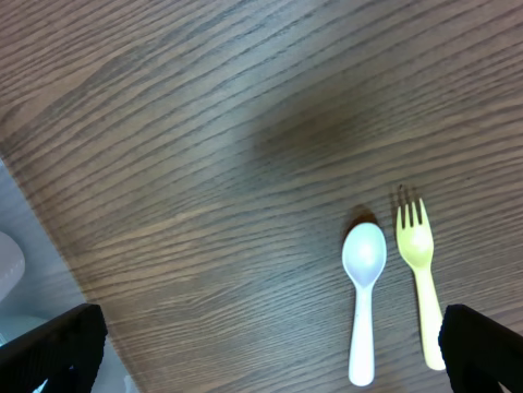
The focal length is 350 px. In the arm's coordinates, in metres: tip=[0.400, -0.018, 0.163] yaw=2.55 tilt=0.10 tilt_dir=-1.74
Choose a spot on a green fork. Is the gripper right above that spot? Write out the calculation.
Green fork: pixel (414, 235)
Spot straight below the gripper: (277, 165)
Offset right in the image ≈ 0.101 m
Offset up in the image ≈ -0.048 m
Image right, in the arm's axes = (cos(yaw), sin(yaw)) = (cos(2.55), sin(2.55)) = (-0.830, 0.558)
Image up, in the arm's axes = (-sin(yaw), cos(yaw)) = (-0.558, -0.830)
Move = offset right × image right + offset up × image up = 0.101 × (-0.830, 0.558) + (-0.048) × (-0.558, -0.830) = (-0.057, 0.096) m
Target = tip + move = (0.400, -0.018) + (-0.057, 0.096) = (0.343, 0.078) m
Distance to move = √((-0.057)² + 0.096²) = 0.112 m
Lined up (within 0.02 m)? 0.112 ≥ 0.02, so no
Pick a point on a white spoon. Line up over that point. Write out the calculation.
White spoon: pixel (365, 243)
Spot straight below the gripper: (277, 165)
Offset right in the image ≈ 0.066 m
Offset up in the image ≈ -0.055 m
Image right, in the arm's axes = (cos(yaw), sin(yaw)) = (cos(2.55), sin(2.55)) = (-0.830, 0.558)
Image up, in the arm's axes = (-sin(yaw), cos(yaw)) = (-0.558, -0.830)
Move = offset right × image right + offset up × image up = 0.066 × (-0.830, 0.558) + (-0.055) × (-0.558, -0.830) = (-0.024, 0.082) m
Target = tip + move = (0.400, -0.018) + (-0.024, 0.082) = (0.376, 0.064) m
Distance to move = √((-0.024)² + 0.082²) = 0.085 m
Lined up before the move (within 0.02 m)? 0.085 ≥ 0.02, so no
